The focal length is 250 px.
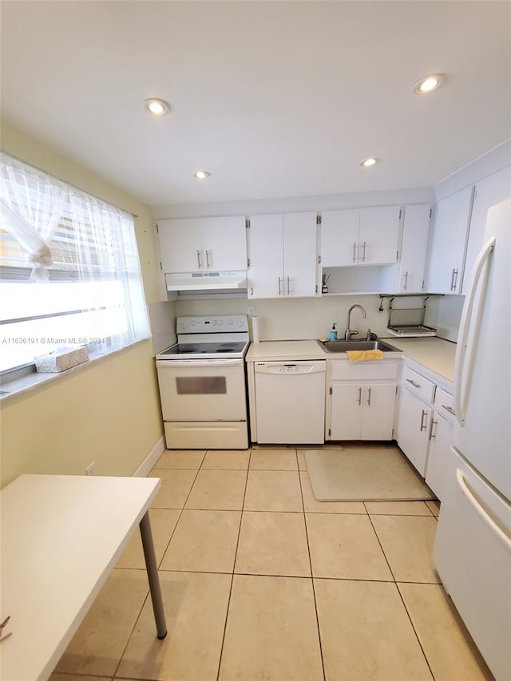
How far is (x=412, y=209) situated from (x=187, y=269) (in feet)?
6.97

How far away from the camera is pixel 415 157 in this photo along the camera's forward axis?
166 cm

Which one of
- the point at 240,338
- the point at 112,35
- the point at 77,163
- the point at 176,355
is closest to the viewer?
the point at 112,35

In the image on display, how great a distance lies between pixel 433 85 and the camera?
3.39 feet

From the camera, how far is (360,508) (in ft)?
5.91

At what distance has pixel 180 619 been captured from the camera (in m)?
1.23

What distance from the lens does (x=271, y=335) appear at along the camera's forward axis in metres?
2.87

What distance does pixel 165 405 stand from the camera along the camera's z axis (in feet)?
8.03

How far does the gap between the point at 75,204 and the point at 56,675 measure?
228 cm

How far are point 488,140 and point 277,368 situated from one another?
2.00m

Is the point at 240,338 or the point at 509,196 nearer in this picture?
the point at 509,196

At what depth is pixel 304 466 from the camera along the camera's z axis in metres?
2.23

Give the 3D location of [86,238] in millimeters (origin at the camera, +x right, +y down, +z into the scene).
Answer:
(-1078, -652, 1627)

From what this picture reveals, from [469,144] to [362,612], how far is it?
2.62m

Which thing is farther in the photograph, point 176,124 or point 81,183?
point 81,183

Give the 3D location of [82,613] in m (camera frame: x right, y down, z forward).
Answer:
(-0.43, 0.68, 0.64)

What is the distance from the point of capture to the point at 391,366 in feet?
7.29

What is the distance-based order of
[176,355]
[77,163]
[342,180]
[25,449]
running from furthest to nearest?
[176,355] > [342,180] > [77,163] > [25,449]

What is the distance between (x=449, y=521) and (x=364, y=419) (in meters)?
1.14

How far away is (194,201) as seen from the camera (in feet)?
7.64

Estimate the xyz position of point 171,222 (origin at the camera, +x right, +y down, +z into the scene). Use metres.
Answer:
(-0.80, -1.12, 2.41)

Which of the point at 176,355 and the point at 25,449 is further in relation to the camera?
the point at 176,355

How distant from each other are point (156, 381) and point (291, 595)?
184cm
